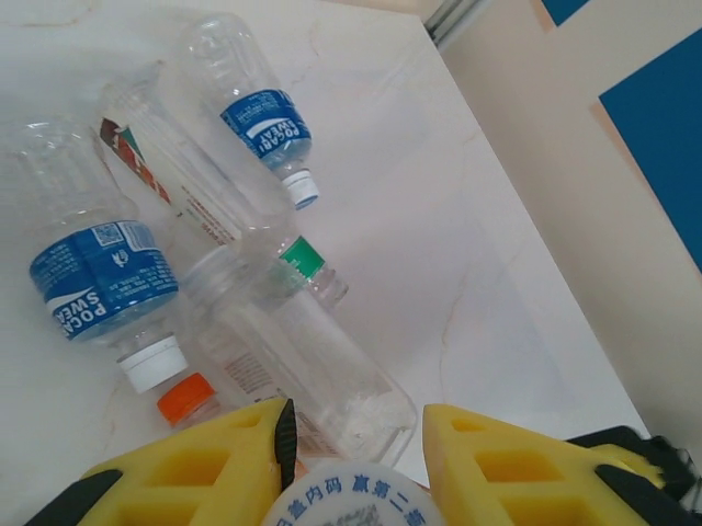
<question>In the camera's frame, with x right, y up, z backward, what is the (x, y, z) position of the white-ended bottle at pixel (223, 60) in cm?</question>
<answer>(-9.9, 15.5, -33.0)</answer>
